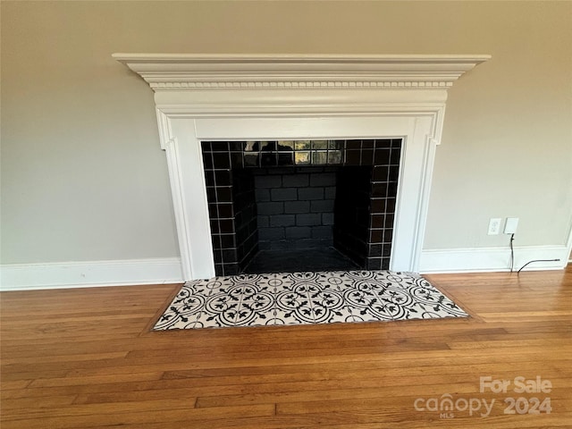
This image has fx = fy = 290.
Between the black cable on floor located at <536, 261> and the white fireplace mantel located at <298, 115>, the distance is 5.4 feet.
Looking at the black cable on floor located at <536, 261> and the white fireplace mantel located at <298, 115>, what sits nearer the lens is the white fireplace mantel.
